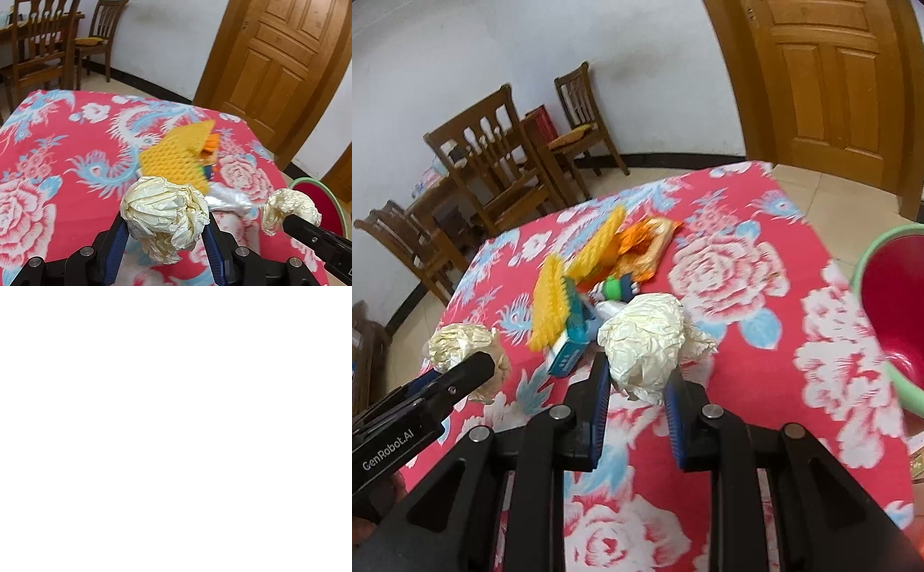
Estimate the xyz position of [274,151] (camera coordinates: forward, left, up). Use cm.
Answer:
(157.3, -93.8, -4.8)

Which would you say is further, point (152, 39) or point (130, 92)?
point (130, 92)

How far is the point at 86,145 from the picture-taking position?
25.7 cm

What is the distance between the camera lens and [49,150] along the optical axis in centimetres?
22.7

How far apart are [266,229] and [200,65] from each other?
145.8 centimetres

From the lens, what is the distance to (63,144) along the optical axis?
244 mm

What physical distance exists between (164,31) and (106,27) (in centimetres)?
61.1

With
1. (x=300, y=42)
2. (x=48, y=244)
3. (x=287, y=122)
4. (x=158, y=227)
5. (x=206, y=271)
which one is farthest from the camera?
(x=287, y=122)

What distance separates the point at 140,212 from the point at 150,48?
1726mm

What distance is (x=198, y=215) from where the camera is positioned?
0.10 m

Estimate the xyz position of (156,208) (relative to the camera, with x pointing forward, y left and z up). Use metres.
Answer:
(0.089, 0.010, -0.033)

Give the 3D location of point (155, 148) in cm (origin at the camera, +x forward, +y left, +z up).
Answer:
(22.1, 2.5, -0.6)

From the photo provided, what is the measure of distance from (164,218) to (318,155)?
1602 millimetres

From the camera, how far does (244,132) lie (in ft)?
1.47

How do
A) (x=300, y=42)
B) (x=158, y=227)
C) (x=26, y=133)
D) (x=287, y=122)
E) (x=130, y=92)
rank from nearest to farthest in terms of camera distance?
(x=158, y=227) → (x=26, y=133) → (x=300, y=42) → (x=287, y=122) → (x=130, y=92)

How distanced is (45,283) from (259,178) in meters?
0.34

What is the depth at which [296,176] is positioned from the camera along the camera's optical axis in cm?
134.1

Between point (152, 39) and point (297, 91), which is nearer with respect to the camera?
point (297, 91)

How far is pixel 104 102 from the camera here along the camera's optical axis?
0.37 meters

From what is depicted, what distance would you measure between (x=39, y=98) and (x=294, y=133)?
162.9cm

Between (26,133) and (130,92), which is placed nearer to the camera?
(26,133)

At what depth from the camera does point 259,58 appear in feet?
4.34

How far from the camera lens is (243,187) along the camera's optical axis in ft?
0.93
